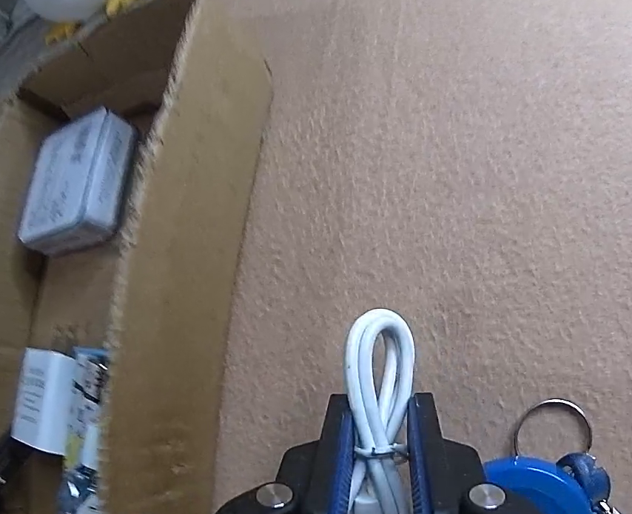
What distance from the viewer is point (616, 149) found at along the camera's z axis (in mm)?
133

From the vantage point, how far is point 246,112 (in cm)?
17.9

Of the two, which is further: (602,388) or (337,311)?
(337,311)

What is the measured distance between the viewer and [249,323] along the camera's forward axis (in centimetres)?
17.5

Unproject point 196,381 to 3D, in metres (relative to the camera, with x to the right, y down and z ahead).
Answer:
(-0.042, 0.042, 0.151)

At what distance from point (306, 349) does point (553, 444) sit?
9.1 centimetres

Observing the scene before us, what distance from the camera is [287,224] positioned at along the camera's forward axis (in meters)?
0.180

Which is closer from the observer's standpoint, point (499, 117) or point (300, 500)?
point (300, 500)

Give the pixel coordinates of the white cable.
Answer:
[378,428]

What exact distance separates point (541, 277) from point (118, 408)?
133 mm

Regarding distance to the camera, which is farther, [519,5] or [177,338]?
[519,5]

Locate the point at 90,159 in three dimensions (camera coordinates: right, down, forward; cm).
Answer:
(-11.1, -4.8, 20.1)

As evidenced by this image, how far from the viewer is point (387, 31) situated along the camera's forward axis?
0.621ft

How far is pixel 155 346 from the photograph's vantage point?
0.130 metres

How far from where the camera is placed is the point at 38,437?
0.170 m

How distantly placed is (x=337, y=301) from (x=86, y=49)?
0.179 meters

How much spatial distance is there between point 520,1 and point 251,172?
0.462 feet

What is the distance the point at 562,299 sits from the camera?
0.129 meters
